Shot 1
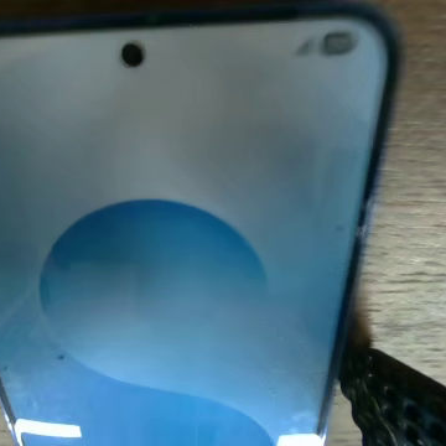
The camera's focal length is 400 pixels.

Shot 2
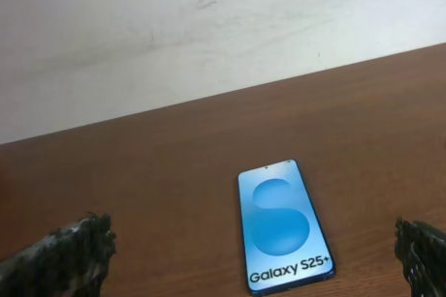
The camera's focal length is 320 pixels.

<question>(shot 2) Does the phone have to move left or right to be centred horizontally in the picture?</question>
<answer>Left</answer>
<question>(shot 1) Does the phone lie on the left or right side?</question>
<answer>Left</answer>
